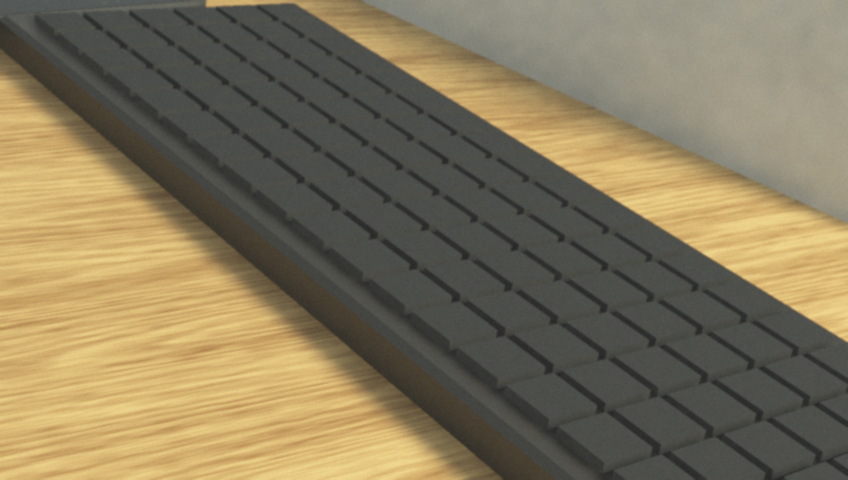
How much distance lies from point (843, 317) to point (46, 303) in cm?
24.7

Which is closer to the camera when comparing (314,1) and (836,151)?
(836,151)

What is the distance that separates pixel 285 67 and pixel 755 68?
176 millimetres

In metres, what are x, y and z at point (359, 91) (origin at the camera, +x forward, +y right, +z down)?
(0.528, -0.023, -0.053)

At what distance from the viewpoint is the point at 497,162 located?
49.1 cm

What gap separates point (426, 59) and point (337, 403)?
28.2 centimetres

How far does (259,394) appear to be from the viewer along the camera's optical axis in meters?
0.37

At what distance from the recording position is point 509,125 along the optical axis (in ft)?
1.88

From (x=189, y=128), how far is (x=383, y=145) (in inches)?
2.49

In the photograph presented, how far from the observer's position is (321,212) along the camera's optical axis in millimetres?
435

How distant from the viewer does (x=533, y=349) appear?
381 mm

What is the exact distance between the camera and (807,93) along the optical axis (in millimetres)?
547

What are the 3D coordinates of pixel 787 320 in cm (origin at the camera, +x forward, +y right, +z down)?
(42.3, 10.3, 2.3)

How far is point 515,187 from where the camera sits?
47.5 centimetres

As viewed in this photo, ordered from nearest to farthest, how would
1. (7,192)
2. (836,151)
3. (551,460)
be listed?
(551,460) < (7,192) < (836,151)

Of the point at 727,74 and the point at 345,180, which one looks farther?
the point at 727,74

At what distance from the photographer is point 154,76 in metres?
0.50

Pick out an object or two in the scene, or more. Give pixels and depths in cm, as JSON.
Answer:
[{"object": "keyboard", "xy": [453, 250], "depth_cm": 42.4}]
